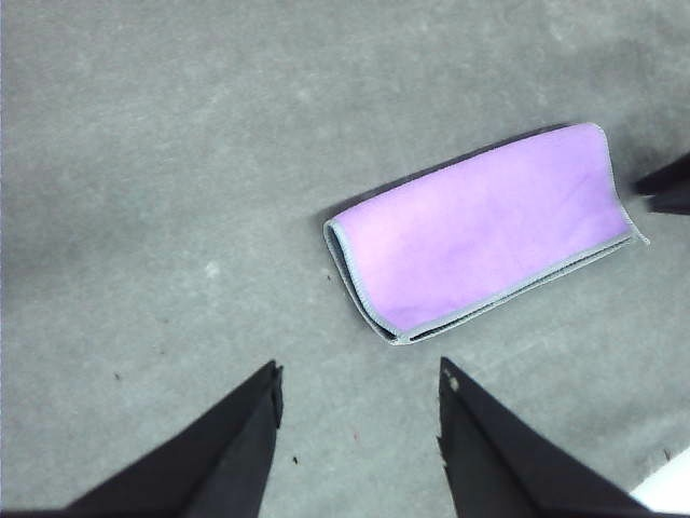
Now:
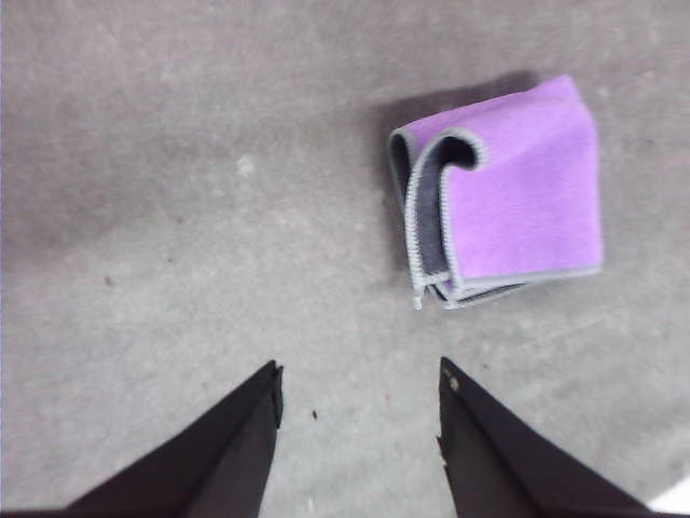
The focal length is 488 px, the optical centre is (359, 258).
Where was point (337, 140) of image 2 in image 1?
[283, 236]
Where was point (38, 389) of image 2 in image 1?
[74, 467]
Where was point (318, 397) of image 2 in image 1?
[296, 445]
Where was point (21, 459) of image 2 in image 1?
out of view
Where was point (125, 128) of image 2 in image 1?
[117, 260]
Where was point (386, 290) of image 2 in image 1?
[341, 348]
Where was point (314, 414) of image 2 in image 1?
[294, 460]
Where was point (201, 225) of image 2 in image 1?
[183, 321]
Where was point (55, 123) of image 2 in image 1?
[66, 266]
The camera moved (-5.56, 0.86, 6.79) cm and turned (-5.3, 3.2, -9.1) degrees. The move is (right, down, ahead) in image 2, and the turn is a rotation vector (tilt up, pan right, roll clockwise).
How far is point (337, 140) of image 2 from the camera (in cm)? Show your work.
In image 1: (283, 236)
Lens distortion: small
Corrected for the turn = (283, 236) rotated by (5.3, -3.2, 9.1) degrees = (262, 176)
Shift in x = 262 - 337 = -75 px
Pixels from centre = 262 - 359 = -97 px
Depth = (focal length × move right - pixels from centre × move ahead) / shift = (488 × (-5.56) - (-97) × 6.79) / (-75) = (-2713.28 - (-658.63)) / (-75) = -2054.65 / (-75) = 27.4 cm
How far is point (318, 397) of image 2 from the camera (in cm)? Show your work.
In image 1: (296, 445)
Lens distortion: small
Corrected for the turn = (296, 445) rotated by (5.3, -3.2, 9.1) degrees = (246, 383)
Shift in x = 246 - 318 = -72 px
Pixels from centre = 246 - 359 = -113 px
Depth = (focal length × move right - pixels from centre × move ahead) / shift = (488 × (-5.56) - (-113) × 6.79) / (-72) = (-2713.28 - (-767.27)) / (-72) = -1946.01 / (-72) = 27.0 cm
